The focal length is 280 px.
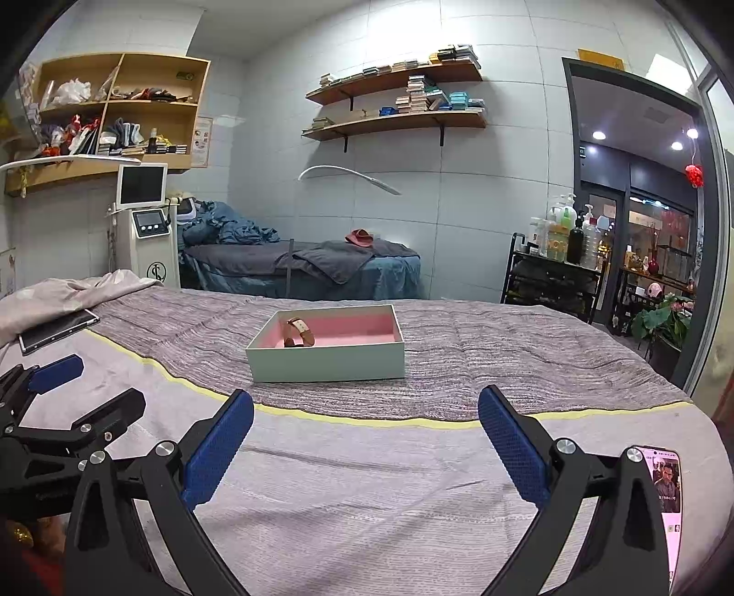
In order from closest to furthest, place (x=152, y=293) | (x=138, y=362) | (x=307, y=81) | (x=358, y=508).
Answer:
1. (x=358, y=508)
2. (x=138, y=362)
3. (x=152, y=293)
4. (x=307, y=81)

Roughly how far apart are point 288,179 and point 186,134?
928 millimetres

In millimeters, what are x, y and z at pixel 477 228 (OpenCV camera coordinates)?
(575, -421, 1346)

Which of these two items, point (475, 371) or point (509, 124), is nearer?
point (475, 371)

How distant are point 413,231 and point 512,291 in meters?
0.805

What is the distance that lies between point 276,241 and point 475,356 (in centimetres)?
187.8

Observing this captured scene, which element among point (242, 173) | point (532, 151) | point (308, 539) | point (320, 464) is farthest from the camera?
point (242, 173)

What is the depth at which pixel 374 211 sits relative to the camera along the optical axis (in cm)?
167.2

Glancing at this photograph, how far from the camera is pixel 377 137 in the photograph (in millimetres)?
1529

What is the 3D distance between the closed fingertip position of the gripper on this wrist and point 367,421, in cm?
15.5

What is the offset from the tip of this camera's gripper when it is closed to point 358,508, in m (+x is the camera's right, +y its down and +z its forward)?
(-0.007, 0.100, 0.029)

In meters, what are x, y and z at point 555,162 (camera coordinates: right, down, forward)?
(0.924, -0.716, 1.012)

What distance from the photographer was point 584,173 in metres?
0.932

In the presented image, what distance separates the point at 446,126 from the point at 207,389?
5.259 feet

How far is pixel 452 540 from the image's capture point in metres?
0.125

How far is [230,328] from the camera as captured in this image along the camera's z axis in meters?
0.479

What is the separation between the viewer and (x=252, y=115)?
2161 mm

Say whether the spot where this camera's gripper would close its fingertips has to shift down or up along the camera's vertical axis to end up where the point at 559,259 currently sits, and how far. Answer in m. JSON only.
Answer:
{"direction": "up", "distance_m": 0.203}

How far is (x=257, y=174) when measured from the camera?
224.7cm

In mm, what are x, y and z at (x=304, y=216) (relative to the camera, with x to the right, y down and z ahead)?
(-465, -698, 2003)

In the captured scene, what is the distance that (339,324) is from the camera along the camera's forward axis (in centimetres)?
46.9

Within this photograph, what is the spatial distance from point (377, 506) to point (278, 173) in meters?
2.426

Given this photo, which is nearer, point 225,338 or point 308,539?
point 308,539

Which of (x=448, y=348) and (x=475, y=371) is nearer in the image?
(x=475, y=371)

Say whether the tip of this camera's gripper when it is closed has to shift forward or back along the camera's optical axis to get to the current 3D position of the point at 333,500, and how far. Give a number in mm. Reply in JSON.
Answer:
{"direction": "forward", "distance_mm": 33}

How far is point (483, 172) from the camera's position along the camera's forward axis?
124.5 centimetres

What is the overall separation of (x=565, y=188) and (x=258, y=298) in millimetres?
1402
